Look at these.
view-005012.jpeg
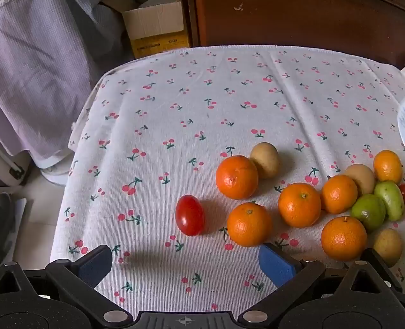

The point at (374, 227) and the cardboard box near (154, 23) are 505 millimeters apart.
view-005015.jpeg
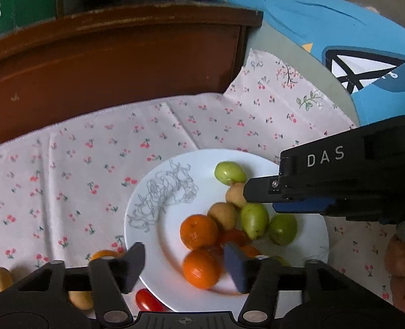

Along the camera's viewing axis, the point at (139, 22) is 274 millimeters out.
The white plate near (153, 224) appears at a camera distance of 214 millimeters.
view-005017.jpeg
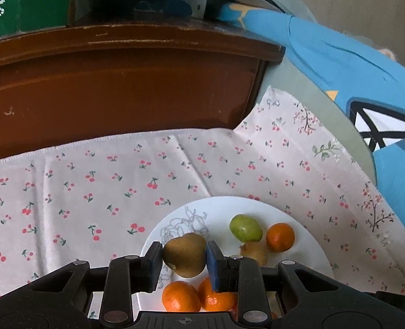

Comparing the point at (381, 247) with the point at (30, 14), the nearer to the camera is the point at (30, 14).
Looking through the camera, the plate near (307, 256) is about 234 millimeters away.
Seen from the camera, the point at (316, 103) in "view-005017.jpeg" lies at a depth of 306 millimeters.
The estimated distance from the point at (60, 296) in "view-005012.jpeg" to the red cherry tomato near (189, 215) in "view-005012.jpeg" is 102 millimeters.
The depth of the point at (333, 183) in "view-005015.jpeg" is 95 millimeters.
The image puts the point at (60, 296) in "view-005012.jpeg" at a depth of 66 millimeters.
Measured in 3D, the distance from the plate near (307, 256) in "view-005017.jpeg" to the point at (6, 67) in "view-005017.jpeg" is 412 millimeters.
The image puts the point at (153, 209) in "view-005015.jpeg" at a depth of 226 millimeters.
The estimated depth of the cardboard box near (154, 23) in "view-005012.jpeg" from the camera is 434 millimeters.
